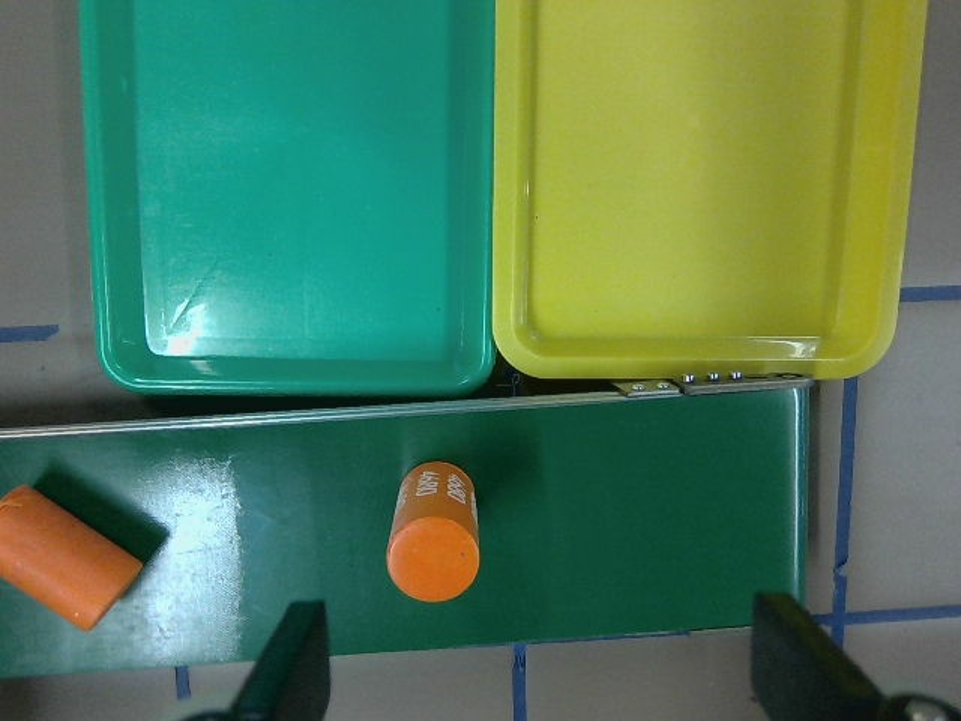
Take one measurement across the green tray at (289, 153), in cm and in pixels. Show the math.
Actual size: about 24.9 cm
Edges: (89, 197), (490, 197)
Size in the image = 490 - 89 = 401 px
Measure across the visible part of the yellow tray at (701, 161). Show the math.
Actual size: about 26.3 cm
Edges: (496, 189), (909, 189)
Size in the image = 909 - 496 = 413 px
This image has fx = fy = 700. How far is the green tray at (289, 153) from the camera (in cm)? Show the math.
Depth = focal length * actual size / size in the image = 700 * 24.9 / 401 = 43.5 cm
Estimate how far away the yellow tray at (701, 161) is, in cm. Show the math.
Depth = focal length * actual size / size in the image = 700 * 26.3 / 413 = 44.6 cm
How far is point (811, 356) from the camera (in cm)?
46.6
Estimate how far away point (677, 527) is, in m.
0.43
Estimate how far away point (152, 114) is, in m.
0.44
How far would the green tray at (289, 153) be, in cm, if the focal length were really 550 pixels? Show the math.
Depth = focal length * actual size / size in the image = 550 * 24.9 / 401 = 34.2 cm
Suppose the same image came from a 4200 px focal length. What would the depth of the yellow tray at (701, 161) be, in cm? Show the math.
Depth = focal length * actual size / size in the image = 4200 * 26.3 / 413 = 267.5 cm
